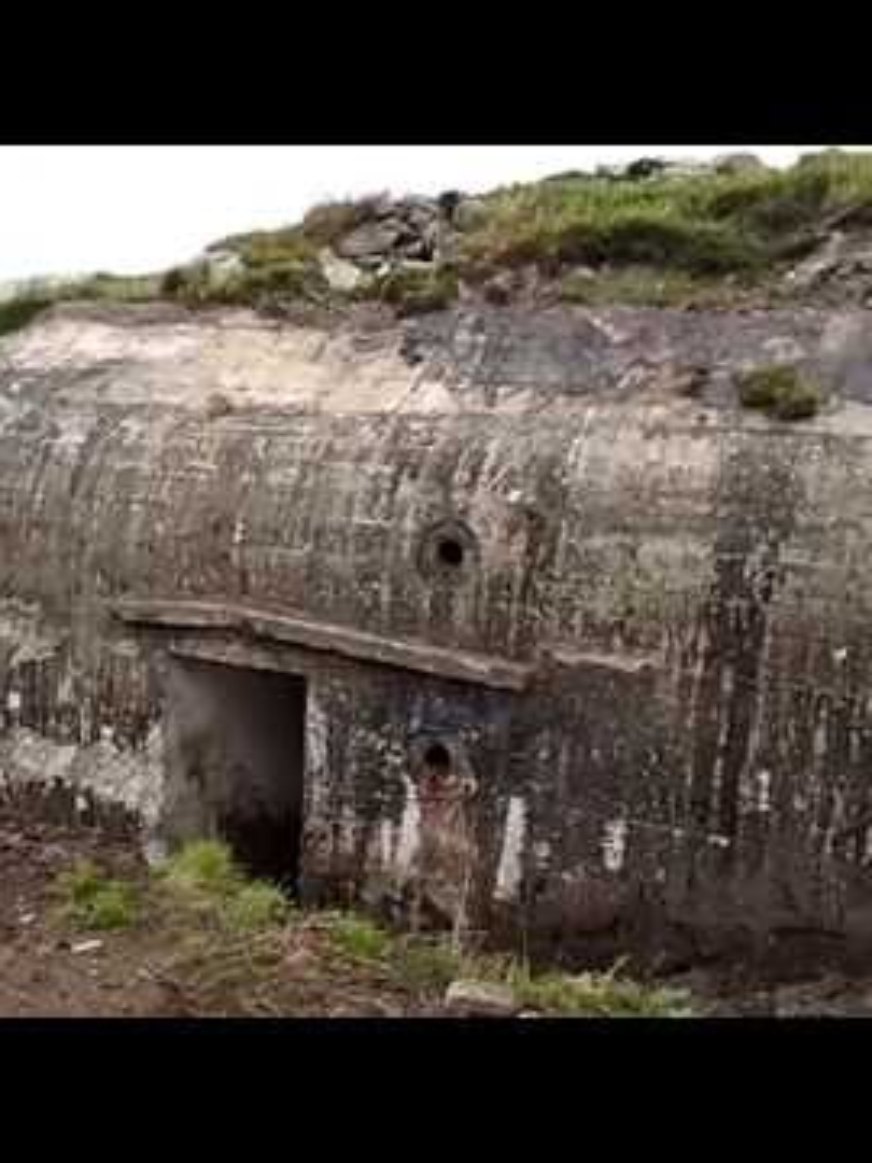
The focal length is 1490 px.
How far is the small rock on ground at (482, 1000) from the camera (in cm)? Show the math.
Endpoints: (442, 1003), (522, 1005)
True size ~ 30.2 cm
Size in the image = sqrt((522 - 442)**2 + (1005 - 1003)**2) = 80 px
Depth = focal length * true size / size in the image = 1490 * 30.2 / 80 = 562.5 cm
